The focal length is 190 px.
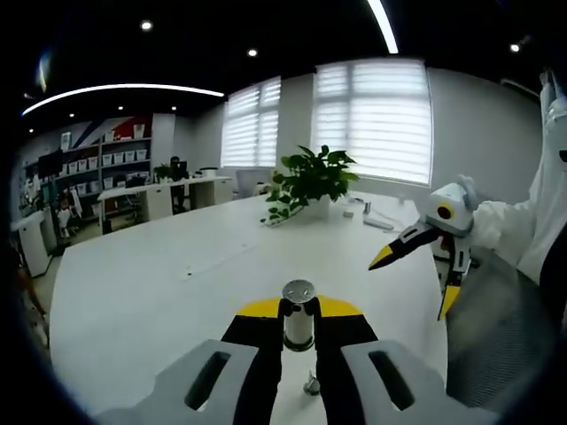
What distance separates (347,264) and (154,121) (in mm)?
5575

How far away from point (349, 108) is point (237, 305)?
2.669 m

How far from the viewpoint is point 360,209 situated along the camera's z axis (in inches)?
45.76

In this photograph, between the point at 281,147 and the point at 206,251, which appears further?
the point at 281,147

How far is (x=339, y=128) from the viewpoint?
2.369 meters

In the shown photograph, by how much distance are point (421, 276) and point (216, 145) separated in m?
4.668

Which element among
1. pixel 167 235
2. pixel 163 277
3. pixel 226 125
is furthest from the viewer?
pixel 226 125

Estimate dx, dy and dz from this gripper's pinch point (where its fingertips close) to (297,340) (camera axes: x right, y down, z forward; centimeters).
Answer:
(-0.2, 3.4, 0.2)

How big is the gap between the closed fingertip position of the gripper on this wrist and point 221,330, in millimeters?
243

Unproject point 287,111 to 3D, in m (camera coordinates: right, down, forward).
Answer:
(-0.128, -1.716, 2.732)

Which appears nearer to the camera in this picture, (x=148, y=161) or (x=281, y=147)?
(x=281, y=147)

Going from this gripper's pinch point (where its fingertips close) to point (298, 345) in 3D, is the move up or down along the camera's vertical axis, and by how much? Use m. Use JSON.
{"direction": "down", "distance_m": 0.041}

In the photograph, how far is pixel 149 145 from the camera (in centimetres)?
347.5

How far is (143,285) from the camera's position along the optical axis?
1.062ft

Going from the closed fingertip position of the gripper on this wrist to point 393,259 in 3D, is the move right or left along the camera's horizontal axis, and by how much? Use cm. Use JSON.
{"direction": "right", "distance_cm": 15.5}

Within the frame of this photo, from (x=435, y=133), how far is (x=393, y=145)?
24.04 inches

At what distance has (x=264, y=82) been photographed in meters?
2.978

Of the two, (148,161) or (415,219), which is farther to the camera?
(148,161)

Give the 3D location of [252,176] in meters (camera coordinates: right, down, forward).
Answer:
(-0.419, -0.383, 1.763)

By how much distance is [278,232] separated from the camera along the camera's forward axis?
730 millimetres

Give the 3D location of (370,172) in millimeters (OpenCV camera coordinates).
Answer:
(977, -570, 2256)

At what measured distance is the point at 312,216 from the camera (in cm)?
92.6

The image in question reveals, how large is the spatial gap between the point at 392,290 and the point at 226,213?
85.1 centimetres

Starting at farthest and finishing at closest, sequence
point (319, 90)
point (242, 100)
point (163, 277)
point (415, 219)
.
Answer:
point (242, 100)
point (319, 90)
point (415, 219)
point (163, 277)

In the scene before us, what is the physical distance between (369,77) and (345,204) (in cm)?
208.7

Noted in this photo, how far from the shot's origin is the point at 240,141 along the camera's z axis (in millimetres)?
3573

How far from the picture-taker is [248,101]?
329.6 cm
